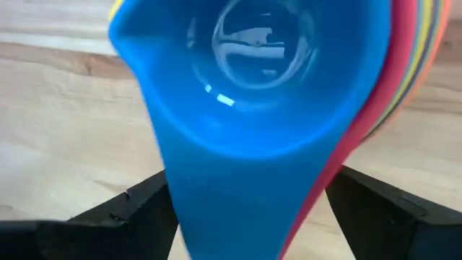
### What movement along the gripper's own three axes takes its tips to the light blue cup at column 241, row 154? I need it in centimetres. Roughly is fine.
1 centimetre to the left / 3 centimetres up / 4 centimetres back

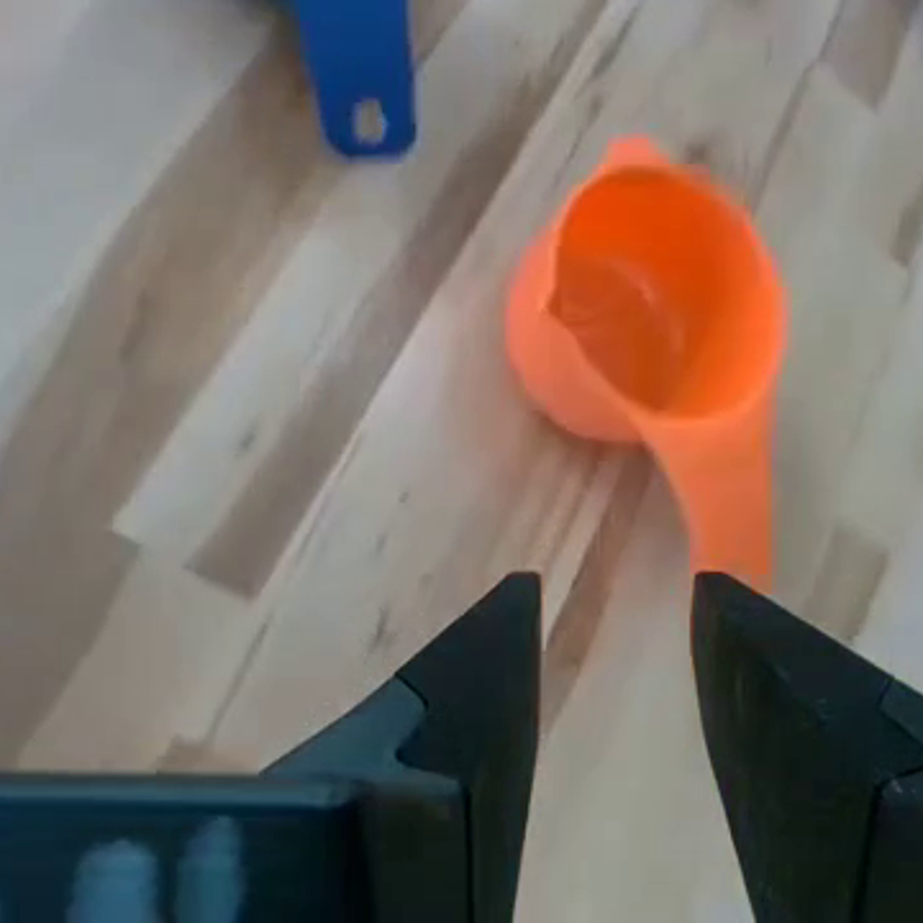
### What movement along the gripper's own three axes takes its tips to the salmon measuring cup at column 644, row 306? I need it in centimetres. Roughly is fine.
2 centimetres to the right / 1 centimetre up / 21 centimetres forward

